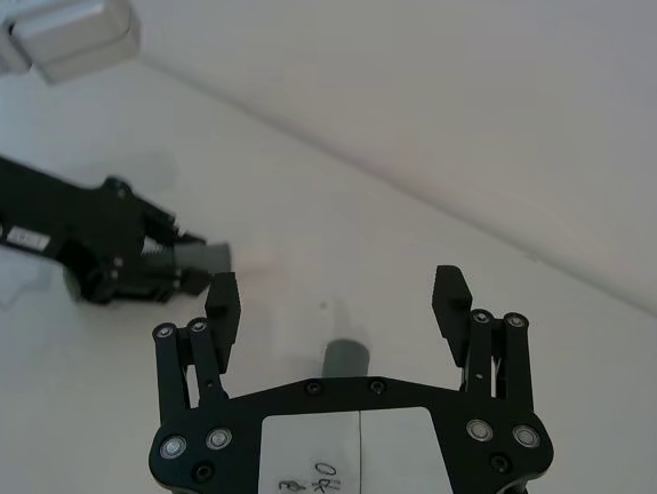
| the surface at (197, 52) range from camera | 50.5 centimetres |
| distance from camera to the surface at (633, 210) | 37.0 centimetres |
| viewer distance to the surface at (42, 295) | 32.6 centimetres |
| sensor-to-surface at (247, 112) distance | 52.9 centimetres |
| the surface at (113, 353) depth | 29.9 centimetres |
